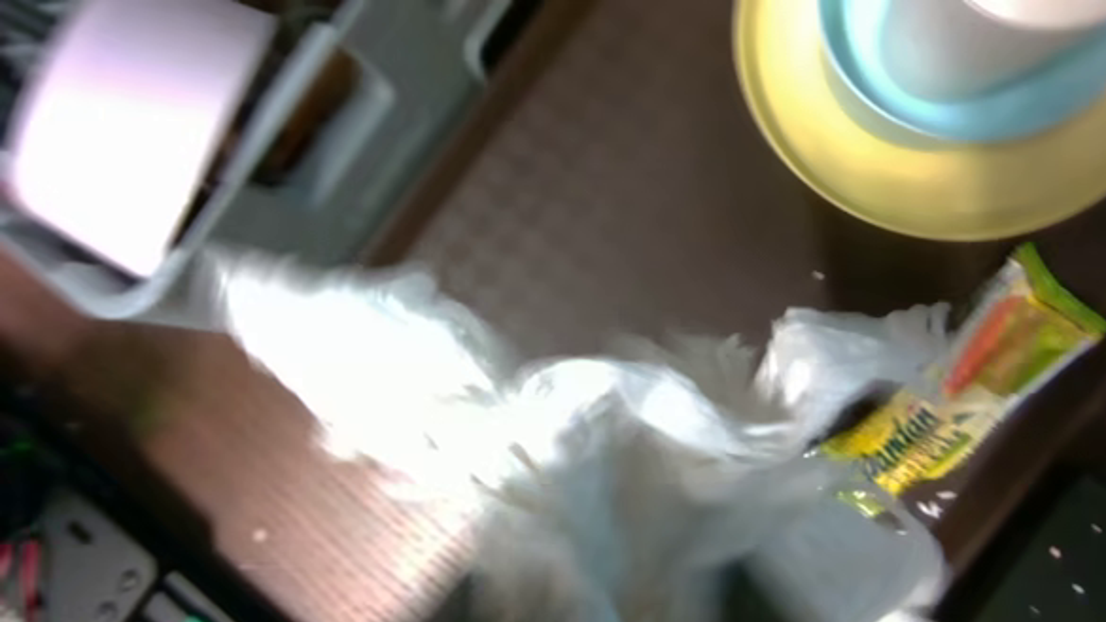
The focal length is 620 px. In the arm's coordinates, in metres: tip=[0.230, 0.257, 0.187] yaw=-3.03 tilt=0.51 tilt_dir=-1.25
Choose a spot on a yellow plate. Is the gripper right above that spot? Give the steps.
Yellow plate: pixel (934, 190)
Spot straight below the gripper: (649, 439)
Offset right in the picture ~ 0.127 m
Offset up in the picture ~ 0.114 m
Picture right, in the arm's axes = (cos(yaw), sin(yaw)) = (cos(-3.03), sin(-3.03)) = (-0.994, -0.111)
Picture up, in the arm's axes = (-sin(yaw), cos(yaw)) = (0.111, -0.994)
Move = offset right * picture right + offset up * picture up = 0.127 * (-0.994, -0.111) + 0.114 * (0.111, -0.994) = (-0.114, -0.127) m
Target = tip + move = (0.230, 0.257) + (-0.114, -0.127) = (0.116, 0.130) m
Distance to move = sqrt((-0.114)**2 + (-0.127)**2) = 0.171 m
Lined up (within 0.02 m)? 0.171 >= 0.02, so no
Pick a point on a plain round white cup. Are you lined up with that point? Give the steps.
Plain round white cup: pixel (959, 44)
Spot straight below the gripper: (649, 439)
Offset right in the picture ~ 0.110 m
Offset up in the picture ~ 0.145 m
Picture right, in the arm's axes = (cos(yaw), sin(yaw)) = (cos(-3.03), sin(-3.03)) = (-0.994, -0.111)
Picture up, in the arm's axes = (-sin(yaw), cos(yaw)) = (0.111, -0.994)
Move = offset right * picture right + offset up * picture up = 0.110 * (-0.994, -0.111) + 0.145 * (0.111, -0.994) = (-0.093, -0.156) m
Target = tip + move = (0.230, 0.257) + (-0.093, -0.156) = (0.137, 0.101) m
Distance to move = sqrt((-0.093)**2 + (-0.156)**2) = 0.182 m
Lined up (within 0.02 m)? 0.182 >= 0.02, so no
